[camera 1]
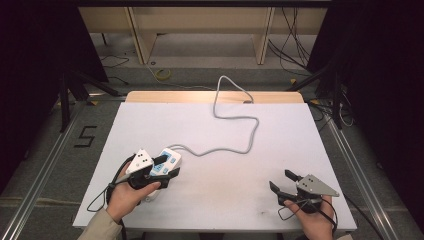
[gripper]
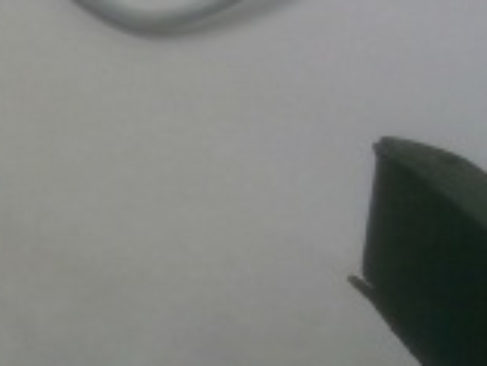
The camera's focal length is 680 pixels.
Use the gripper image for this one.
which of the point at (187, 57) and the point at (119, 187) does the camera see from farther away The point at (187, 57).
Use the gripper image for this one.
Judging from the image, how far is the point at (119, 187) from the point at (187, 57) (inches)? Roughly 2.8 in.
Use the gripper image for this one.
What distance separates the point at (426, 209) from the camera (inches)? Roughly 3.6 in.
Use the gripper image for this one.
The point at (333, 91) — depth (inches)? Roughly 9.6 in.
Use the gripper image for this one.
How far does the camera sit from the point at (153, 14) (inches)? Roughly 10.0 in.
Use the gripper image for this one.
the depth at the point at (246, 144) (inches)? Roughly 8.5 in.
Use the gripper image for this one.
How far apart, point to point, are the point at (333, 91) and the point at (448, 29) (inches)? Roughly 2.8 in.
